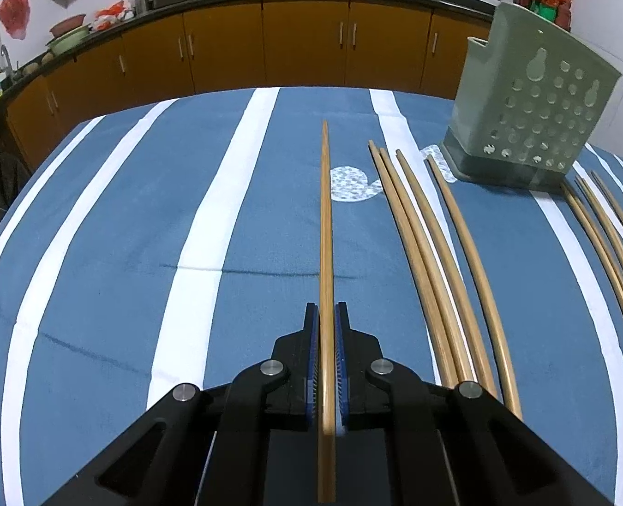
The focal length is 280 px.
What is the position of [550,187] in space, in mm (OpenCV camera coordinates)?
(228, -60, 196)

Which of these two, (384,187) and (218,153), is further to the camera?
(218,153)

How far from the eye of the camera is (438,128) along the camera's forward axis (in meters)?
0.25

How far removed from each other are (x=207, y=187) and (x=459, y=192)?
0.613 feet

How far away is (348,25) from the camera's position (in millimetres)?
963

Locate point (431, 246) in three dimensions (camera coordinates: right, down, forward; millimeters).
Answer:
(70, -3, 158)

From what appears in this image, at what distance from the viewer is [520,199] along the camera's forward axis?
0.19 meters

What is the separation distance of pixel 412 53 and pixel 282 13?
0.64 metres

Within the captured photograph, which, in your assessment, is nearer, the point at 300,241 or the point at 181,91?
the point at 300,241

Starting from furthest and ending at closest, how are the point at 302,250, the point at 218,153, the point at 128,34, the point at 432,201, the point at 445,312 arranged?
the point at 128,34, the point at 218,153, the point at 432,201, the point at 302,250, the point at 445,312

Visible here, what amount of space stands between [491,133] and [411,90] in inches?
52.33

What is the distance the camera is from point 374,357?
0.271 ft

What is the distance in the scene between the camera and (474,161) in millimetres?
188

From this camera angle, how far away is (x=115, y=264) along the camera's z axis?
151mm

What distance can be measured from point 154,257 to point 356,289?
4.73 inches

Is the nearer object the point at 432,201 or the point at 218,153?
the point at 432,201

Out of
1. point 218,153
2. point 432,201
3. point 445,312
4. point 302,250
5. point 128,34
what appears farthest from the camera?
point 128,34

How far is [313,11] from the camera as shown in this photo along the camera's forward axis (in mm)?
910

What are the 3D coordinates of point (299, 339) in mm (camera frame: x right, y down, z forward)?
(-4, 30, 94)

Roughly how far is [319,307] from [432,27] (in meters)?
1.43

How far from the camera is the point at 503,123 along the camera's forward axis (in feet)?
0.51

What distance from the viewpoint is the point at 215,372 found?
11.8 cm

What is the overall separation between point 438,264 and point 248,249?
110mm
